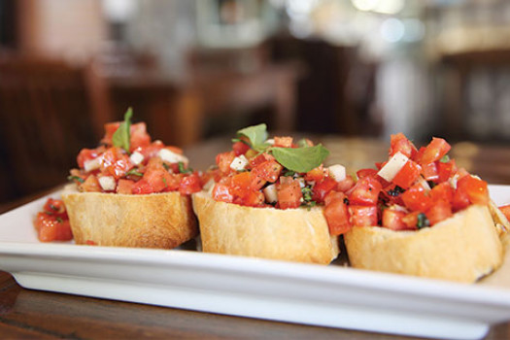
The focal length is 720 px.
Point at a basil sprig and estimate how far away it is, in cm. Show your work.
Pixel: (285, 153)
Edges: (237, 132), (322, 162)
Span in pixels = √((322 - 237)² + (162 - 132)²) = 90 px
Actual span ≈ 4.3 cm
Distance = focal length · actual span / span in pixels = 720 · 4.3 / 90 = 34.4 cm
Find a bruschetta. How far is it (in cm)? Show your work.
Pixel: (422, 217)
Edges: (352, 187), (501, 248)
Span in pixels = √((501 - 352)² + (248 - 187)²) = 161 px
Actual span ≈ 7.3 cm
Distance = focal length · actual span / span in pixels = 720 · 7.3 / 161 = 32.6 cm
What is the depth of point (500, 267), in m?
0.314
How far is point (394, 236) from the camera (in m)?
0.316
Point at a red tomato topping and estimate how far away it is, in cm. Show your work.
Pixel: (52, 222)
Edges: (51, 198), (54, 240)
Span in pixels = √((54 - 51)² + (240 - 198)²) = 42 px
Actual span ≈ 2.3 cm
Distance = focal length · actual span / span in pixels = 720 · 2.3 / 42 = 39.4 cm
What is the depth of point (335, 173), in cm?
35.4
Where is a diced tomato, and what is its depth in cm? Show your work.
Pixel: (336, 214)
Edges: (333, 191), (339, 234)
Span in pixels = √((339 - 333)² + (234 - 191)²) = 43 px
Actual span ≈ 2.0 cm
Distance = focal length · actual span / span in pixels = 720 · 2.0 / 43 = 33.5 cm
